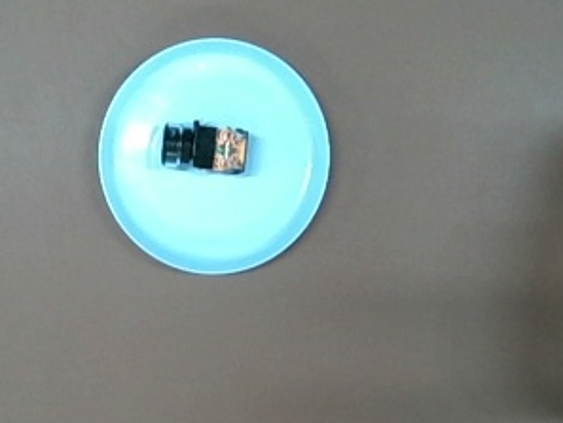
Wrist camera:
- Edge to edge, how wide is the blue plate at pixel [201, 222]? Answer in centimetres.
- About 18.5 cm.
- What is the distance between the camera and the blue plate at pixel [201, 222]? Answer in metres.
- About 0.612 m.
